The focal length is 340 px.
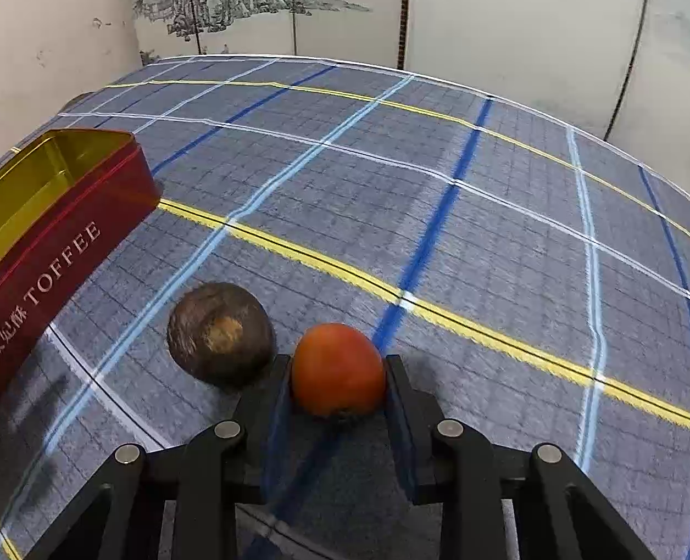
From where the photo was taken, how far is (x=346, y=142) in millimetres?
244

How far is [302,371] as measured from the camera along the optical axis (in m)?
0.102

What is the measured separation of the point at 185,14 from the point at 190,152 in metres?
1.337

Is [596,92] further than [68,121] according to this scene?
Yes

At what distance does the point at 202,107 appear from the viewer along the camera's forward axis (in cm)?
30.4

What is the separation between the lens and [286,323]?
0.143 meters

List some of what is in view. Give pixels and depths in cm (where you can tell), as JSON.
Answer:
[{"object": "orange-red tomato", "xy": [339, 370], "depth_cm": 9.9}, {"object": "red toffee tin", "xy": [42, 290]}, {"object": "grey-blue plaid tablecloth", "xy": [504, 235], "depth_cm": 18.2}, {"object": "dark brown fruit", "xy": [219, 332], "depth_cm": 10.7}]

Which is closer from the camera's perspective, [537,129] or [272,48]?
[537,129]

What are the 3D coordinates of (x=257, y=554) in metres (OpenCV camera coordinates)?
(-0.028, 0.092, 0.083)

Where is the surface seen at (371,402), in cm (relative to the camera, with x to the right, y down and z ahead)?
(0.8, 3.8, 10.1)

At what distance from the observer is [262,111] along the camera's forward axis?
288mm

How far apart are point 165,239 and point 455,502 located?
188 mm

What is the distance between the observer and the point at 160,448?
104 millimetres

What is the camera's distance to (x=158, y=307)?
0.480ft

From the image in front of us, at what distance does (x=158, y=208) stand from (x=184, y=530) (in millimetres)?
199

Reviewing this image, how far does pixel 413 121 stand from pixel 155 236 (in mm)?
230

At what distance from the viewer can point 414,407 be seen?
0.291ft

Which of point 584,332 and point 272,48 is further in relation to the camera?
point 272,48
